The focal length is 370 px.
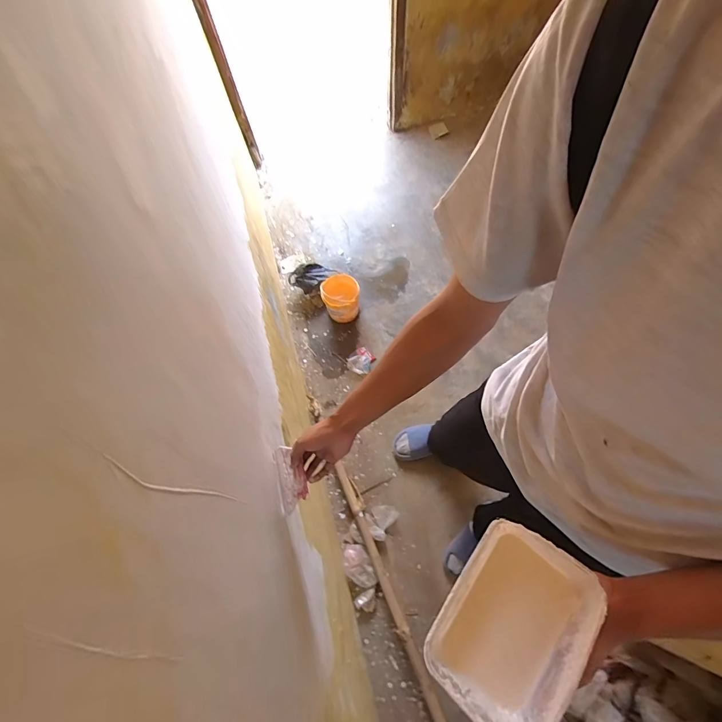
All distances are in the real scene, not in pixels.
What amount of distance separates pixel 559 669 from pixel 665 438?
236 millimetres

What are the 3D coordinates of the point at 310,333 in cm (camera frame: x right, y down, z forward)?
(-21.6, -11.6, 155.8)

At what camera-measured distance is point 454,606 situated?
0.376 metres

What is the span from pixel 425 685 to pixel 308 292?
4.569 feet

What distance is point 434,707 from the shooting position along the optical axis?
1.026m

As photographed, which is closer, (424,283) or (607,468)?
(607,468)

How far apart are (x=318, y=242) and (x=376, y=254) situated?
0.279 m

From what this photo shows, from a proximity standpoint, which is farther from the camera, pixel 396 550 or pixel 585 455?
pixel 396 550

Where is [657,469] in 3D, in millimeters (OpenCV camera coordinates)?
(261, 96, 323)

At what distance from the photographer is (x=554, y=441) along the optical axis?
1.327 ft

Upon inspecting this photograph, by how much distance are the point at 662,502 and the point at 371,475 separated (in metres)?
1.087

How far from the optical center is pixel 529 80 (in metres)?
0.228

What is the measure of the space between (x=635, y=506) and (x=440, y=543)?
1042 millimetres

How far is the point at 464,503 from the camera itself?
1.313 m

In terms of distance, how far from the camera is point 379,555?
121.4 centimetres

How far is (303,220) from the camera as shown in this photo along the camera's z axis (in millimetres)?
1738

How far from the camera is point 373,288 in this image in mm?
1621

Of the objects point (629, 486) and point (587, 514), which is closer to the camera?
point (629, 486)

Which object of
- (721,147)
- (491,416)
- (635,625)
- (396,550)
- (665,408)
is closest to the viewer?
(721,147)

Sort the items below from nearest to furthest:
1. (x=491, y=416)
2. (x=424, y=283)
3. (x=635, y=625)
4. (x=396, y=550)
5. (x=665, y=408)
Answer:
(x=665, y=408) < (x=635, y=625) < (x=491, y=416) < (x=396, y=550) < (x=424, y=283)

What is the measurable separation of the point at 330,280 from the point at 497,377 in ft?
3.512

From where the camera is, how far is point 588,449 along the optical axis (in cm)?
37.2

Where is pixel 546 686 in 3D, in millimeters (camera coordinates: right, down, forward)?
(173, 305, 342)
